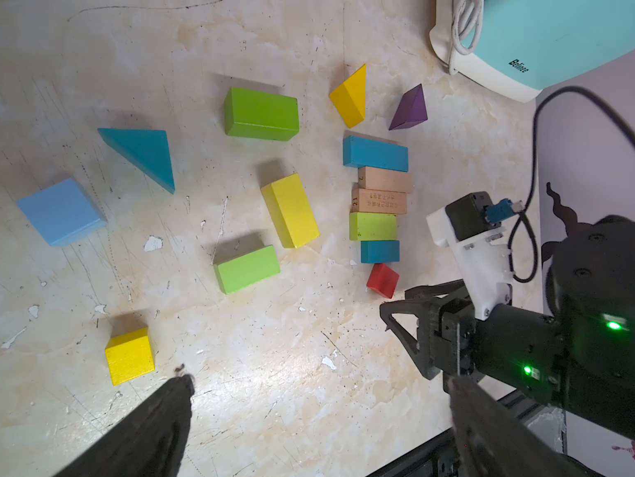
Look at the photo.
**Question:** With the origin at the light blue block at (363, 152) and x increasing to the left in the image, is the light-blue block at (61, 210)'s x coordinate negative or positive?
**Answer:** positive

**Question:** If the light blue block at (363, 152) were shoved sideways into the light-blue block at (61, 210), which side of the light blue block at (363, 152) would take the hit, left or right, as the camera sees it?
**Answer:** left

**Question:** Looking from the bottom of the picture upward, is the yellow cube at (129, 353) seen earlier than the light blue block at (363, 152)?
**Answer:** yes

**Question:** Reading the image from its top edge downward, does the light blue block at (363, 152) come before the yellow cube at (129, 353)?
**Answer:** yes

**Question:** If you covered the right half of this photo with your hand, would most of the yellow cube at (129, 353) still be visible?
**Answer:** yes

